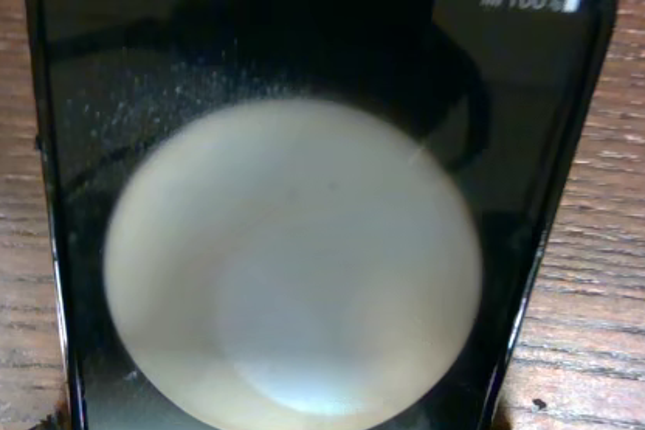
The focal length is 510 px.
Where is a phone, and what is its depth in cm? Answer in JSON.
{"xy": [472, 70], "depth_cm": 6.7}
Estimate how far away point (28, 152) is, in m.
0.076
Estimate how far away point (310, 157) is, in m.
0.072
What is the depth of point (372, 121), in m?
0.070
